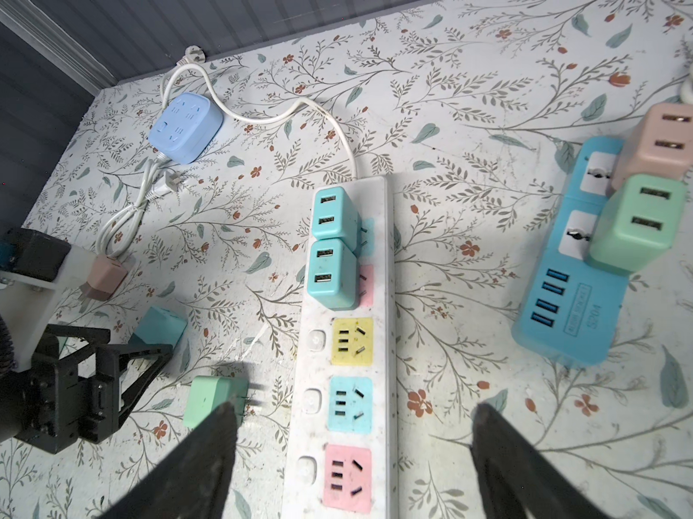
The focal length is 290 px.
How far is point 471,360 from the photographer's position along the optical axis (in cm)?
22.4

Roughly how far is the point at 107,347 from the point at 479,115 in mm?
390

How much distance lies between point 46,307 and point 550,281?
14.44 inches

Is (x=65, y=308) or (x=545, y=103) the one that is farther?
(x=65, y=308)

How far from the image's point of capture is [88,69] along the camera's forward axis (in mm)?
644

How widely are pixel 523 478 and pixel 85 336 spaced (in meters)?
0.392

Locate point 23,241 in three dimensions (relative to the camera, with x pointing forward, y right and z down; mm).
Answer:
(221, -237, -12)

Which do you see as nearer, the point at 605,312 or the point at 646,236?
the point at 646,236

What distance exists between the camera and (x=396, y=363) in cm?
24.1

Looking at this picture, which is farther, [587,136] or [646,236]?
[587,136]

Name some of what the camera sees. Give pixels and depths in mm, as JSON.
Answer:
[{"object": "blue strip", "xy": [570, 292], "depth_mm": 189}]

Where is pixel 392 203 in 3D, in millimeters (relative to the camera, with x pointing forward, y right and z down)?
(291, 46, -53)

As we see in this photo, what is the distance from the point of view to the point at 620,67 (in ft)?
0.846

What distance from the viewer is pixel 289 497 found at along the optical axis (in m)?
0.209

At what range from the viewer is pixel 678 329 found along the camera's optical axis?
0.186 m

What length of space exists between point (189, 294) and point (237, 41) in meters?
0.458

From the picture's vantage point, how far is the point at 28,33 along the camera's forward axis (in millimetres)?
567

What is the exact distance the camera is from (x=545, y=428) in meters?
0.194
